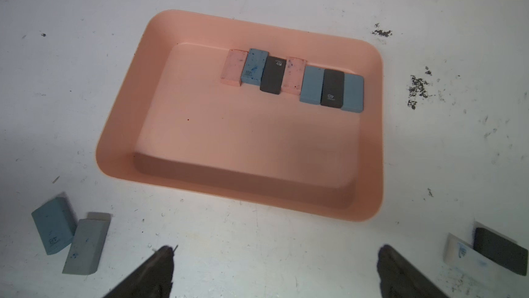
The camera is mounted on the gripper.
Query: What is the true length of the salmon-pink storage box @ (199, 135), not its size in pixels?
Result: Around 272 mm, longest side.
Query: Can I get the width of the grey eraser @ (85, 252)?
Result: My estimate is 28 mm.
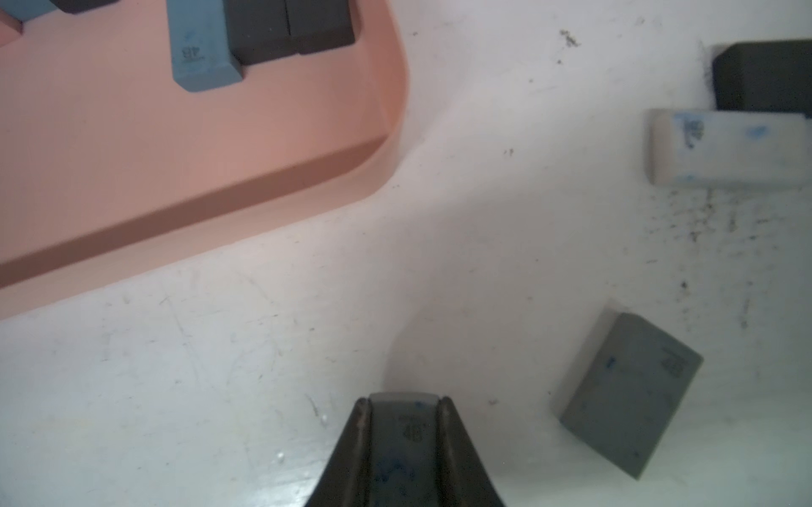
Query: What is the true length of the dark grey eraser @ (618, 412), not its size in pixels?
Result: Around 44 mm, longest side.
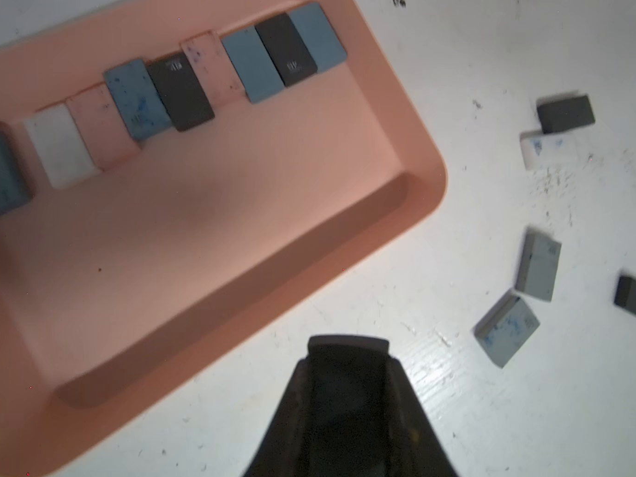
Query: What is the true length of the blue eraser @ (134, 94), not its size in pixels?
Result: Around 47 mm, longest side.
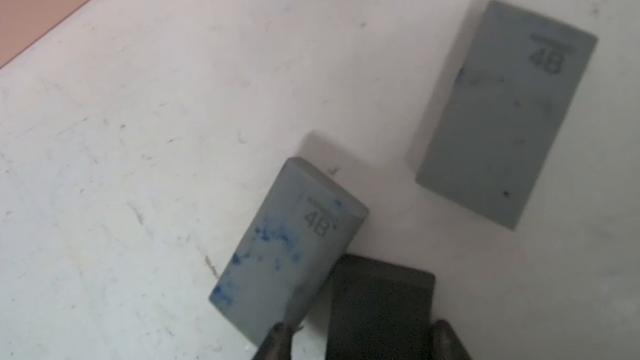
Query: What is the true length of the blue-stained grey eraser @ (301, 232), not its size in pixels?
Result: Around 45 mm, longest side.
